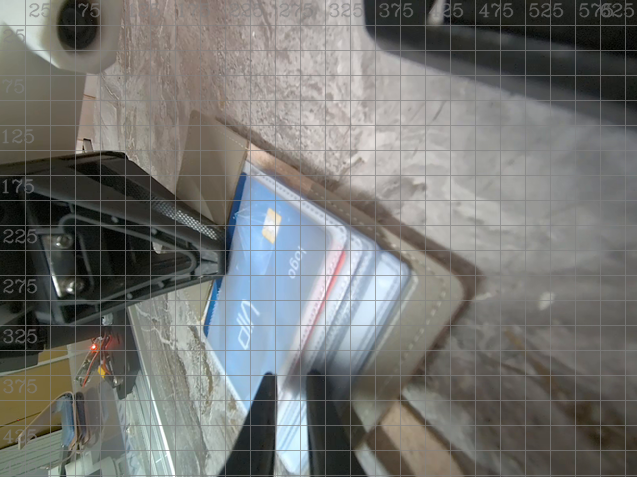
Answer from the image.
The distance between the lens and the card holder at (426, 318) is 75 millimeters.
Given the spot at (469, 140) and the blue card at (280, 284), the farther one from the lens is the blue card at (280, 284).
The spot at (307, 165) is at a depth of 106 millimeters.
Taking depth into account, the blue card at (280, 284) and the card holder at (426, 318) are 49 millimeters apart.
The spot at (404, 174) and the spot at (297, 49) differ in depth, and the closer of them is the spot at (404, 174).
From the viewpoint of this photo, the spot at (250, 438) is 65 millimeters away.
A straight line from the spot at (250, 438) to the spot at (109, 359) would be 339 millimeters long.
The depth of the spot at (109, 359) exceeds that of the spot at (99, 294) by 181 millimeters.
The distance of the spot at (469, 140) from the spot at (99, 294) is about 154 millimeters.
